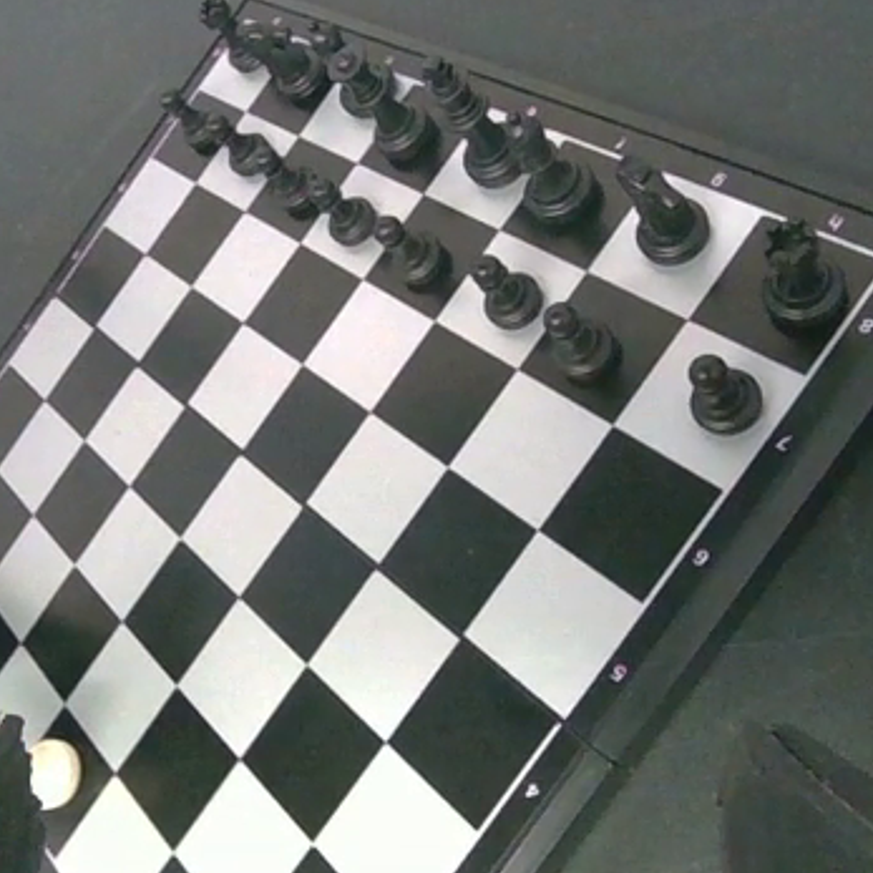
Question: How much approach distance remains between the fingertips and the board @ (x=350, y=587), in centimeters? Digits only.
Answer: 14.9

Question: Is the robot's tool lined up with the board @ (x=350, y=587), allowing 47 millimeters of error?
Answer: no

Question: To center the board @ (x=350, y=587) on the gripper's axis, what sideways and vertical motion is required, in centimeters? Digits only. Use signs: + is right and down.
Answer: [-0.5, 7.9]

